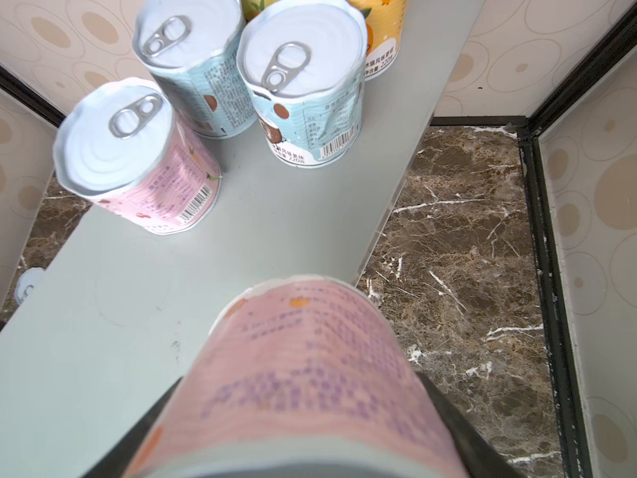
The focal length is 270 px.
1. Along the viewing direction, how far away is the spot at pixel (73, 42)?
about 508 millimeters
2. Does the camera see the spot at pixel (486, 320) from a shorter distance than the spot at pixel (147, 367)?
no
3. Can you tell if the spot at pixel (242, 129) is closer to the camera than the spot at pixel (276, 55)?
no
4. Estimate how far the spot at pixel (147, 367) lies from the spot at pixel (486, 320) in the physical scene.
about 514 millimeters
5. Which sits further from the lens, the spot at pixel (488, 52) or the spot at pixel (145, 398)?
the spot at pixel (488, 52)
6. Could you work out the distance between the spot at pixel (73, 42) and the spot at pixel (145, 398)?
about 700 millimeters
